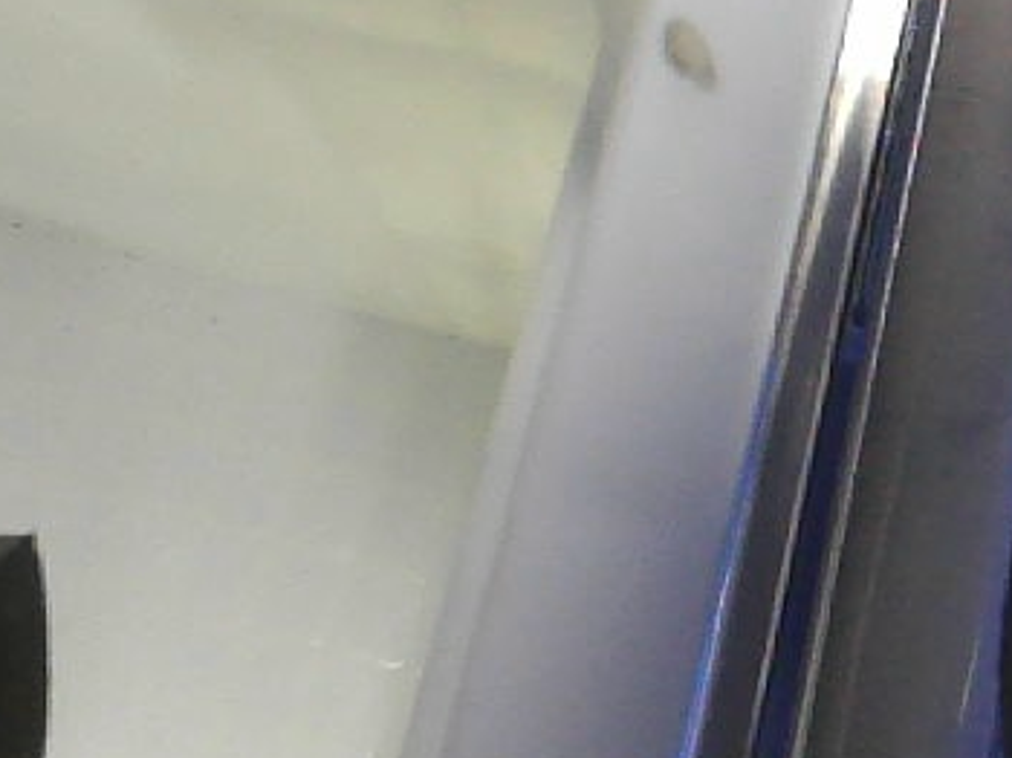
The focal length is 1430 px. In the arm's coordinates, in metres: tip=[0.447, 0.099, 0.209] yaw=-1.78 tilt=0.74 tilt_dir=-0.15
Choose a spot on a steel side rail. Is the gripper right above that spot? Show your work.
Steel side rail: at (918, 322)
Spot straight below the gripper: (539, 600)
Error right in the picture ≈ 0.069 m
Error up in the picture ≈ 0.073 m
Picture right, in the arm's axes = (cos(yaw), sin(yaw)) = (cos(-1.78), sin(-1.78)) = (-0.208, -0.978)
Picture up, in the arm's axes = (-sin(yaw), cos(yaw)) = (0.978, -0.208)
Move = error right · picture right + error up · picture up = 0.069 · (-0.208, -0.978) + 0.073 · (0.978, -0.208) = (0.057, -0.083) m
Goal = tip + move = (0.447, 0.099) + (0.057, -0.083) = (0.504, 0.016) m
Length of the move = √(0.057² + (-0.083)²) = 0.101 m
Lined up (within 0.02 m)? 0.101 ≥ 0.02, so no
